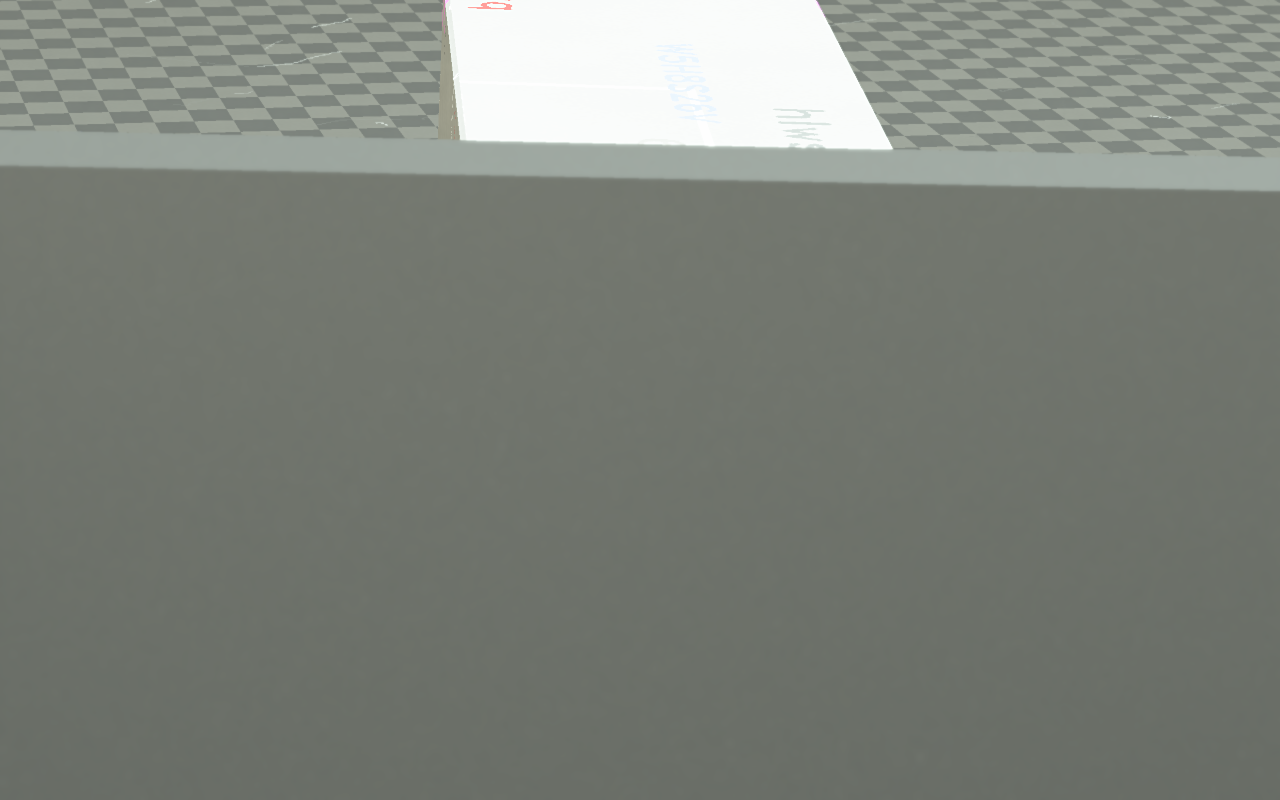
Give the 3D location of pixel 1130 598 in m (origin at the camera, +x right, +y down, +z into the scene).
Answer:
(0.049, 0.020, 0.332)

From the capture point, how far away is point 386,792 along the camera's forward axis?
1.083 feet

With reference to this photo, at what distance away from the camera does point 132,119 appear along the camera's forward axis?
2.388 ft

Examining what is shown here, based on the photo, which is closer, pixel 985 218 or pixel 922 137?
pixel 985 218

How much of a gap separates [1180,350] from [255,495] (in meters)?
0.090

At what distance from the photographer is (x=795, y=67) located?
1.771 ft

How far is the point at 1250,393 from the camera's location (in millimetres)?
325

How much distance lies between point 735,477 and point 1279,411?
5.4 centimetres

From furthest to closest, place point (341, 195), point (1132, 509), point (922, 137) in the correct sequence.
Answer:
point (922, 137) > point (1132, 509) > point (341, 195)

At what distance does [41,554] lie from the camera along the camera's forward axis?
316 mm

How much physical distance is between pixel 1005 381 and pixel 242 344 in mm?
73

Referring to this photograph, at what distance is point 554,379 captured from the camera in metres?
0.316

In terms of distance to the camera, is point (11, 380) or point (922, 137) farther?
point (922, 137)

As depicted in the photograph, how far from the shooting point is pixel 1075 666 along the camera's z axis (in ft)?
1.096

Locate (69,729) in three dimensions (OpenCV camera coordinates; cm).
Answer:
(-5.5, 3.2, 32.3)

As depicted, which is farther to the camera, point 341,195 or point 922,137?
point 922,137

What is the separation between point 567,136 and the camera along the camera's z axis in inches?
19.54

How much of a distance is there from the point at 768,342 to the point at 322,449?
0.044 meters

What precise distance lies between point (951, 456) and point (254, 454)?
67mm

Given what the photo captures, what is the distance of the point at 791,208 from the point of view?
312mm

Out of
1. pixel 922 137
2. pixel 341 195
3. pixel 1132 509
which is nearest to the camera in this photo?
pixel 341 195

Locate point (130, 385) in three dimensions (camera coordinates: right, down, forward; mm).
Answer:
(-48, -1, 311)

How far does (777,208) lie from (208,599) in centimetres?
6.6
